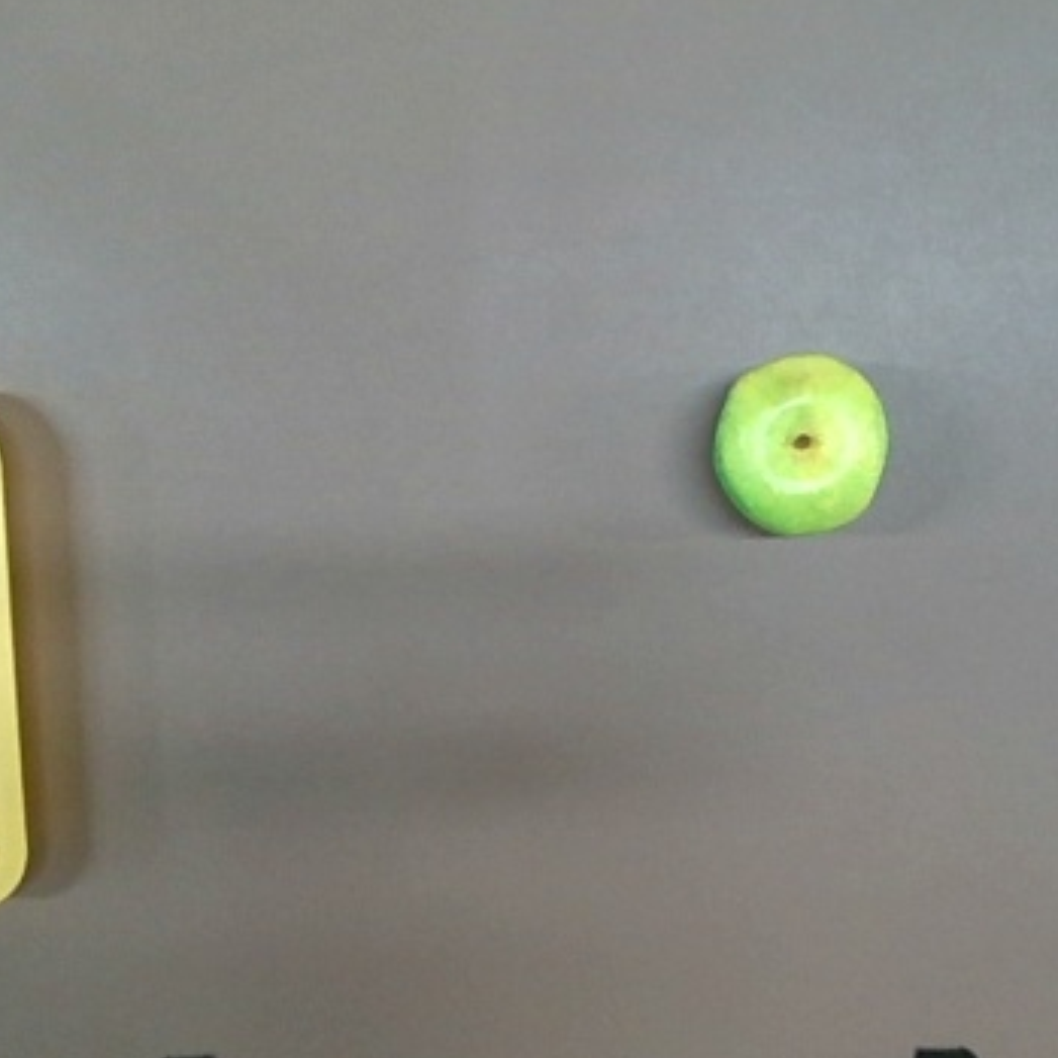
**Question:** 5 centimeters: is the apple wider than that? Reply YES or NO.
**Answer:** YES

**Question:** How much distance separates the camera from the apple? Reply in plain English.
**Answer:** The depth is 49.7 centimeters.

